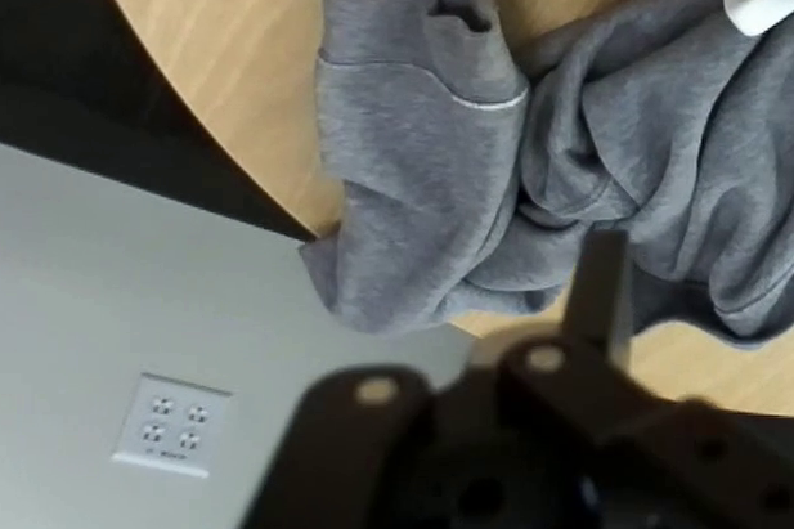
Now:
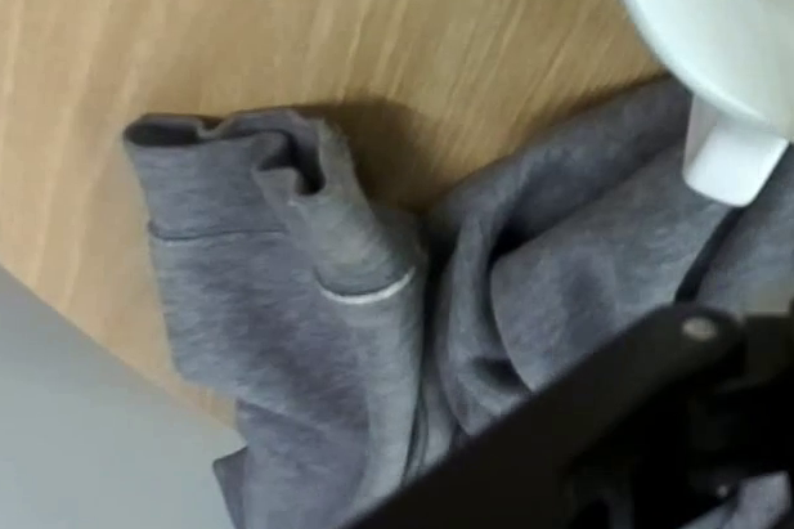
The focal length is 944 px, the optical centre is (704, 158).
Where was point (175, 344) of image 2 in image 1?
[324, 142]
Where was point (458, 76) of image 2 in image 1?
out of view
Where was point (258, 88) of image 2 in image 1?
out of view
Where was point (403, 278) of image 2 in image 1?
[521, 94]
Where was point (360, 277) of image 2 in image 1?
[496, 91]
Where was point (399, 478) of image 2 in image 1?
[485, 239]
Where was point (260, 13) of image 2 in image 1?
out of view
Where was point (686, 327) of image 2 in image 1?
on the gripper
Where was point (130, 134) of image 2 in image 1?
out of view
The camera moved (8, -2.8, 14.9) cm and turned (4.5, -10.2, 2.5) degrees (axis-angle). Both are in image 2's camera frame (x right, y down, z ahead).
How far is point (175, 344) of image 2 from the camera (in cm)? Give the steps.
Match in image 1: (324, 142)
Lens distortion: small
Without the rotation = (324, 142) rotated by (-4.5, 10.2, -2.5) degrees = (509, 227)
Shift in x = 509 - 175 = 334 px
Pixels from centre = 509 - 704 = -195 px
Depth = (focal length * move right - pixels from centre * move ahead) / shift = (944 * 8 - (-195) * 14.9) / 334 = (7552 - (-2905.5)) / 334 = 10457.5 / 334 = 31.3 cm
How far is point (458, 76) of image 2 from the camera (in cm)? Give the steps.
Match in image 1: out of view, so can't triangulate
Depth by eye ≈ 26.9 cm
